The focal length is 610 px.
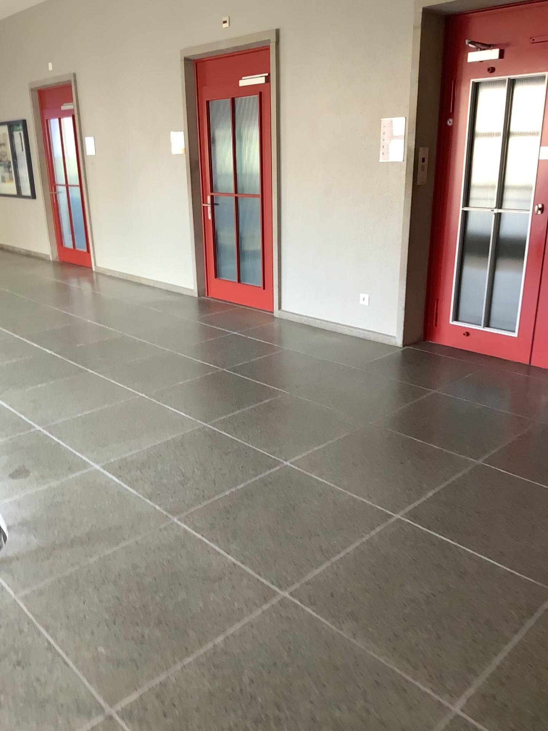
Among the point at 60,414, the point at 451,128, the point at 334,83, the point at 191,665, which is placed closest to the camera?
the point at 191,665

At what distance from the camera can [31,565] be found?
2.34 meters

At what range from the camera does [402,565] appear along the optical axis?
2.31 meters

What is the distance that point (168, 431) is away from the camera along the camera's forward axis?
11.4 feet

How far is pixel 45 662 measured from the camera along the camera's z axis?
6.20 ft

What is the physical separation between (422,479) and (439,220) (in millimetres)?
2406

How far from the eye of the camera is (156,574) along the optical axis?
228 cm

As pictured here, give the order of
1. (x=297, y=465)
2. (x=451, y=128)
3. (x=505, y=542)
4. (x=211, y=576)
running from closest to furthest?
1. (x=211, y=576)
2. (x=505, y=542)
3. (x=297, y=465)
4. (x=451, y=128)

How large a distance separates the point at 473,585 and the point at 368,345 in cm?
285

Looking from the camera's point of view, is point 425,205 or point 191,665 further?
point 425,205

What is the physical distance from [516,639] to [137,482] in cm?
176

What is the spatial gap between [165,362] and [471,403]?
219 cm

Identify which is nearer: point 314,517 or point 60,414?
point 314,517

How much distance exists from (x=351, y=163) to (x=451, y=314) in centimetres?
143

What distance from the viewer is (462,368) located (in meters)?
4.40

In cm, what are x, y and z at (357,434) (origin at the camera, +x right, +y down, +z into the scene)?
(46, 39, 341)

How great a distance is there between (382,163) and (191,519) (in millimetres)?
3207

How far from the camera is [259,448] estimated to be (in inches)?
128

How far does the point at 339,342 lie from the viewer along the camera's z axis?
4941 mm

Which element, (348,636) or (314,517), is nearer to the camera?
(348,636)

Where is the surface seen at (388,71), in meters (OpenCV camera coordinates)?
(0.82, -2.12, 4.44)

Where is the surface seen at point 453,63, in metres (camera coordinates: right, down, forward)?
(1.25, -2.10, 4.27)

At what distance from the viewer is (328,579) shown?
2.24 m
